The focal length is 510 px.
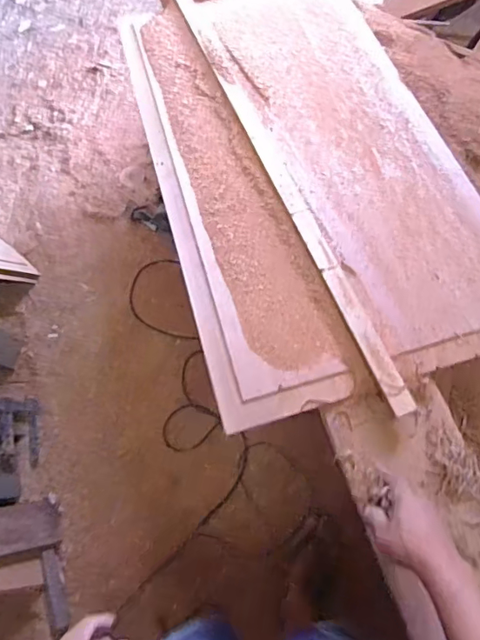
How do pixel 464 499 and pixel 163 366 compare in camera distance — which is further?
pixel 163 366

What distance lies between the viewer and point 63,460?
162.6cm

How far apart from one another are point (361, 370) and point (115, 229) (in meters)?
1.24

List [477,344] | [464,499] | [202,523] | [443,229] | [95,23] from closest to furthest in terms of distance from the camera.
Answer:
[464,499]
[477,344]
[443,229]
[202,523]
[95,23]

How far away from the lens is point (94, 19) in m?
2.37

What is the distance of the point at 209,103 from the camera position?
3.679 ft

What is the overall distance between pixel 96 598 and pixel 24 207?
51.63 inches

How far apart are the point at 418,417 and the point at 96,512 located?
3.577 ft

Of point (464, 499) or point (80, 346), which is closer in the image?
point (464, 499)

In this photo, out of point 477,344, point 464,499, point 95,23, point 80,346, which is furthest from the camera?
point 95,23

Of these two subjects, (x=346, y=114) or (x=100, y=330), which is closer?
(x=346, y=114)

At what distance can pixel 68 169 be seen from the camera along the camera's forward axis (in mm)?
1961

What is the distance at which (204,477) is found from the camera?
1526 mm

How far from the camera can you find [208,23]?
1.24 meters

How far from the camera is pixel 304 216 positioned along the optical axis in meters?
0.96

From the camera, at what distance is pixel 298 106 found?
111.1cm

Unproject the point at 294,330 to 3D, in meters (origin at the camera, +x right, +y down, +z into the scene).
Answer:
(0.095, 0.015, 0.884)

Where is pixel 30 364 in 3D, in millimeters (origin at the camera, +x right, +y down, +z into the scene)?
(-669, 134, 1712)

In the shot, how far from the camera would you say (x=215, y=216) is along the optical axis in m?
0.99

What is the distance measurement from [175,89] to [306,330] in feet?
2.19

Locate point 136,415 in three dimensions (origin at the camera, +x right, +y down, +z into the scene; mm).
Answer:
(-310, 281, 1616)

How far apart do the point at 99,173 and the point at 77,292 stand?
1.607ft

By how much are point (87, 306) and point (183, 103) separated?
0.87 m
